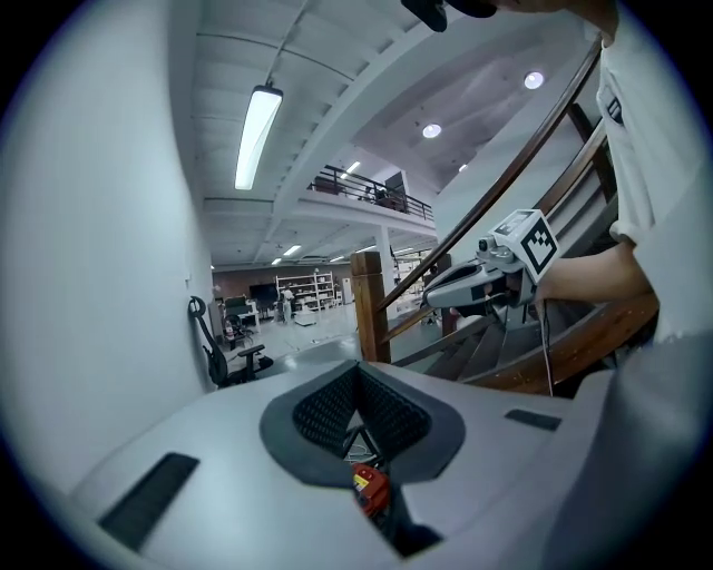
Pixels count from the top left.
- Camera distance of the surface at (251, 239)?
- 3.925 metres
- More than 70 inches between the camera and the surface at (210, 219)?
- Yes
